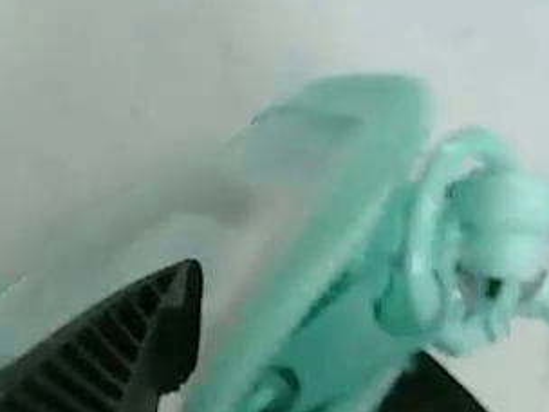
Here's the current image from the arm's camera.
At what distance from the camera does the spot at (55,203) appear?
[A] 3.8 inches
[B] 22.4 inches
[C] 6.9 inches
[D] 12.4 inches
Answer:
[D] 12.4 inches
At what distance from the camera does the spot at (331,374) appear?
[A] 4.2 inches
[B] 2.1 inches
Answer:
[A] 4.2 inches
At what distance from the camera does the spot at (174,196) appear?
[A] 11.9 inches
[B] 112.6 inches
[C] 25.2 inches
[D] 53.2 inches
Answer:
[A] 11.9 inches
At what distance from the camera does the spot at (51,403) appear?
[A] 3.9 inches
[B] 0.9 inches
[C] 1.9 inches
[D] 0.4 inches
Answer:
[A] 3.9 inches
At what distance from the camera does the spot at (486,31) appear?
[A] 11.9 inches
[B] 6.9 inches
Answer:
[A] 11.9 inches
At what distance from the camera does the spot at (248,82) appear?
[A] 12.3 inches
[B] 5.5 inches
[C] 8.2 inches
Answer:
[A] 12.3 inches
